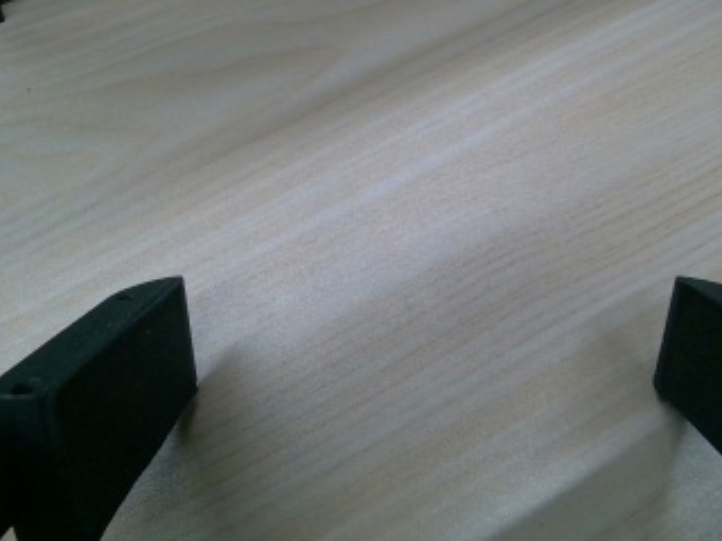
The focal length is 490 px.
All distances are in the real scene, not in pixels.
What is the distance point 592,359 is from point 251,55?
0.15 meters

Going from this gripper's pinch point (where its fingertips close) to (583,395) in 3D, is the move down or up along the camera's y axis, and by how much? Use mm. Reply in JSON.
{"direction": "down", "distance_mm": 23}

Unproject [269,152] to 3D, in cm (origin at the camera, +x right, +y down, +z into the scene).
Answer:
(-2.8, -3.6, 15.2)

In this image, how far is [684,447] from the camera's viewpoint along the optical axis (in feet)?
0.36

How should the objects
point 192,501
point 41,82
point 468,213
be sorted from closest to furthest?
point 192,501
point 468,213
point 41,82

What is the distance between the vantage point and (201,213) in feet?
0.47

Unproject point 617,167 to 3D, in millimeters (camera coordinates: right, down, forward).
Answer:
(77, -31, 143)

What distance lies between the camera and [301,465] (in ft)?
0.37

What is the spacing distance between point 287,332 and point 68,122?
10.9cm

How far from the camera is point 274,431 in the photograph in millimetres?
117

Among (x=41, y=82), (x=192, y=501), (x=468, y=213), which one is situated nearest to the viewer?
(x=192, y=501)

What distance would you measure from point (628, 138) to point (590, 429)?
9.1cm

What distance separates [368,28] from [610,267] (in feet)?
0.39

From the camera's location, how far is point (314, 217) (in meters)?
0.14

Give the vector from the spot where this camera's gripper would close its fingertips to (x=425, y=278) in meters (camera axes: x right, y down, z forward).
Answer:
(0.004, -0.005, 0.019)

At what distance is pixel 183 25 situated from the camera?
0.596 feet

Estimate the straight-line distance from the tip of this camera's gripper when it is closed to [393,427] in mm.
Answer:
30

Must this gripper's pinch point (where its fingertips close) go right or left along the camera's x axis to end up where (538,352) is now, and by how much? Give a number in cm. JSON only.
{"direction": "right", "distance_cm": 3.1}

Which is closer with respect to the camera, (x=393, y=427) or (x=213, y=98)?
(x=393, y=427)

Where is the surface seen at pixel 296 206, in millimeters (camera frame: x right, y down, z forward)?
(-18, -19, 143)

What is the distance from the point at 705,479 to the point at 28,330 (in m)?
0.17

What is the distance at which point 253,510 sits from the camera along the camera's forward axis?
109mm

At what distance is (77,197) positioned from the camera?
0.15m

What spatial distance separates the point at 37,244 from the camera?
144 millimetres

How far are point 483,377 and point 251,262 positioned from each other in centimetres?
6.9

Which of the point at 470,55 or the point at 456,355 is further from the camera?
the point at 470,55

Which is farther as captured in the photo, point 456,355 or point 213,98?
point 213,98
